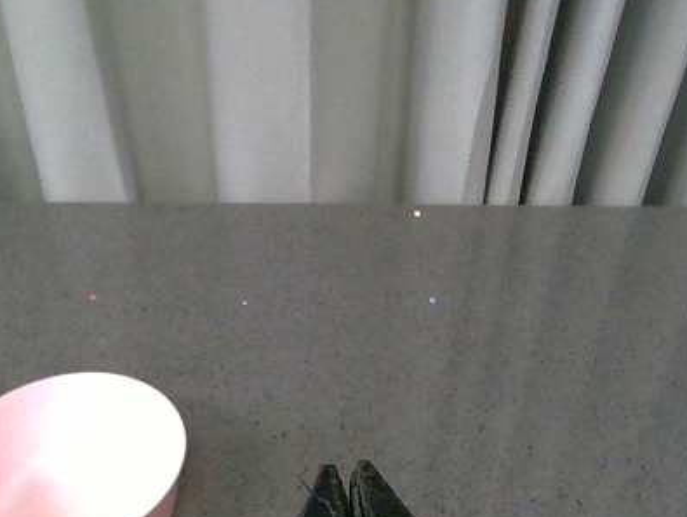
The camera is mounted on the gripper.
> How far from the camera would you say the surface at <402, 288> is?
about 558mm
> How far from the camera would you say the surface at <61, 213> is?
about 654mm
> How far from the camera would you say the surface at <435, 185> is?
about 683mm
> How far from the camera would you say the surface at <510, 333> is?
about 508mm
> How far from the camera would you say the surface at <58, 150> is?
about 644mm
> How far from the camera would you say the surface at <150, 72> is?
about 628mm
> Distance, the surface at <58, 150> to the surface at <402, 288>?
about 350mm
